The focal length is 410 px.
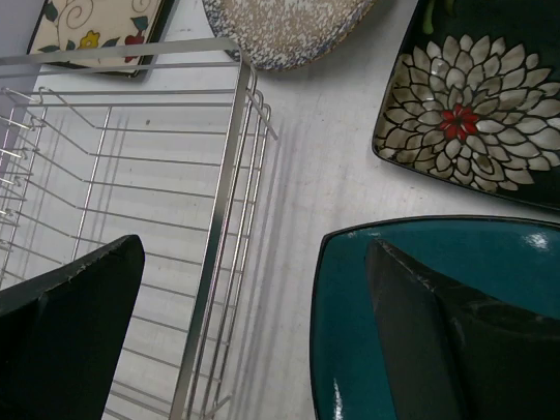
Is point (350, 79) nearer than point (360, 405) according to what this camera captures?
No

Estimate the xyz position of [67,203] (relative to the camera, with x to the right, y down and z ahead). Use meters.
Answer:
(-0.247, -0.008, 0.463)

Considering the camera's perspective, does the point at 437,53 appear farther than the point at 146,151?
No

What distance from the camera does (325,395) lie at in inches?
11.77

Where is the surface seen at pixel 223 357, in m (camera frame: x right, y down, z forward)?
(-0.050, 0.130, 0.360)

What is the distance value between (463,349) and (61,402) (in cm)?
8.9

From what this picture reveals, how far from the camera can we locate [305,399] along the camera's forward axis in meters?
0.33

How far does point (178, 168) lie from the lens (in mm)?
415

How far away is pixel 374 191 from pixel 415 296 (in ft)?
0.80

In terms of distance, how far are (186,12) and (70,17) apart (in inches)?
7.19

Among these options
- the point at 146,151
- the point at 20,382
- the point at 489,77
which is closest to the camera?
the point at 20,382

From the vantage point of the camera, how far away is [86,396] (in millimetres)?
106

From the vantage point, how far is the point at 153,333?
39.1 cm

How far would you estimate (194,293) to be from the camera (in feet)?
1.25

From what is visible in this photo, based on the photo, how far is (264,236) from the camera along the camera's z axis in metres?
0.36

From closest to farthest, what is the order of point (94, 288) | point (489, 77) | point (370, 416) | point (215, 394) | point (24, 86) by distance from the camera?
point (94, 288), point (370, 416), point (489, 77), point (215, 394), point (24, 86)

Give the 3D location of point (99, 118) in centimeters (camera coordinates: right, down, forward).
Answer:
(-21.5, -10.9, 47.3)

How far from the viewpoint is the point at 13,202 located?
0.51 metres

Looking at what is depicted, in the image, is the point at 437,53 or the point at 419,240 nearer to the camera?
the point at 419,240

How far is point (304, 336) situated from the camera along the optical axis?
1.103 feet

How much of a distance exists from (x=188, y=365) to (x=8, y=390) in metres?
0.19

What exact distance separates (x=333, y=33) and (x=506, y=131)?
0.489 ft

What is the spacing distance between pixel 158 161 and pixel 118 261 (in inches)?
12.49
